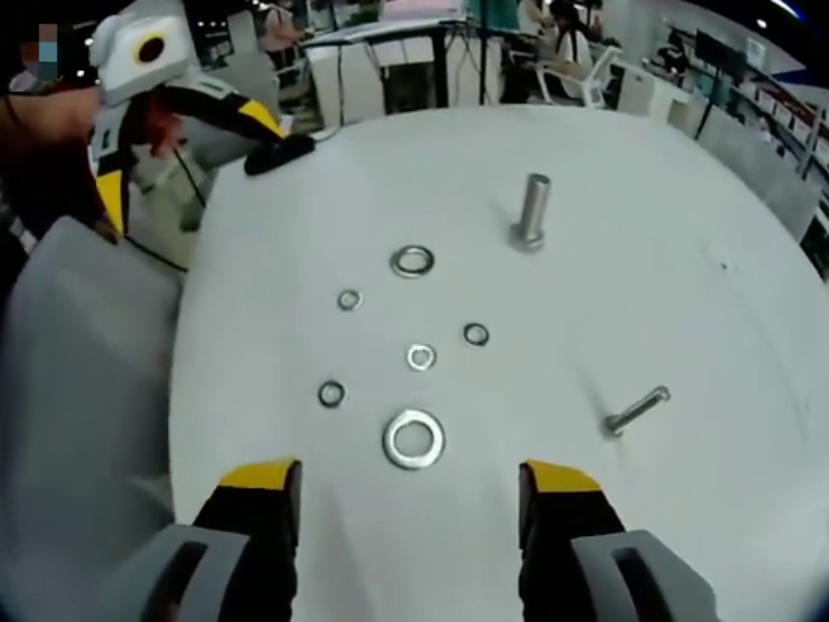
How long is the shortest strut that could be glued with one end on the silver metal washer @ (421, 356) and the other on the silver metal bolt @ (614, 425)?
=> 120 mm
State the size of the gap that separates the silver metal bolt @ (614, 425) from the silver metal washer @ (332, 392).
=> 167 mm
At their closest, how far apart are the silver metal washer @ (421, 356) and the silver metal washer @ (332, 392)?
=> 44 mm
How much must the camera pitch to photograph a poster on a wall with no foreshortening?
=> 53 degrees
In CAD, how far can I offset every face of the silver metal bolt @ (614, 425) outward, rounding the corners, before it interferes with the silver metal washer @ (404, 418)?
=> 105 mm
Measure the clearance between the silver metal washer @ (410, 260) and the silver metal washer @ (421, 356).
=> 64 mm
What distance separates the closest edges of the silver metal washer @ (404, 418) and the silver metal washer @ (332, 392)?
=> 33 mm
